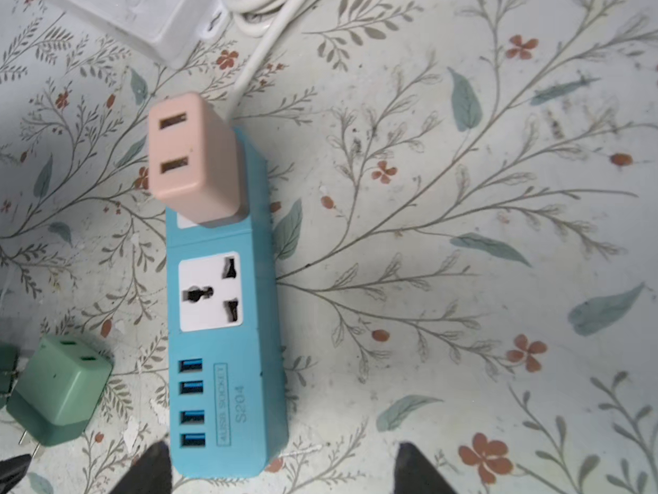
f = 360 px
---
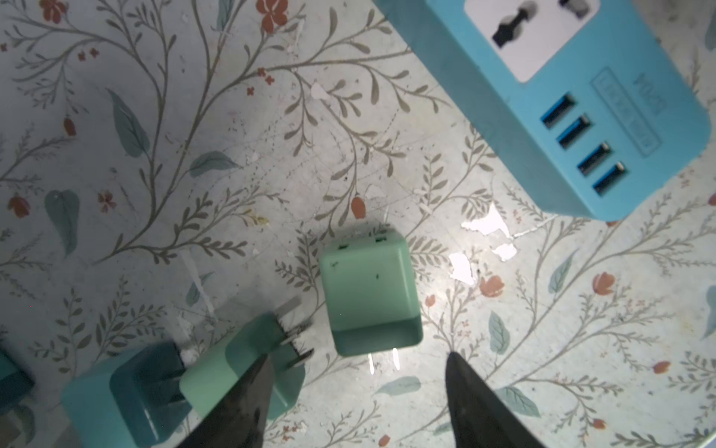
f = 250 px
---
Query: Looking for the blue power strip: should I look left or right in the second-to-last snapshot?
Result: left
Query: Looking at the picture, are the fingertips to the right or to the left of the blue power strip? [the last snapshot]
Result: left
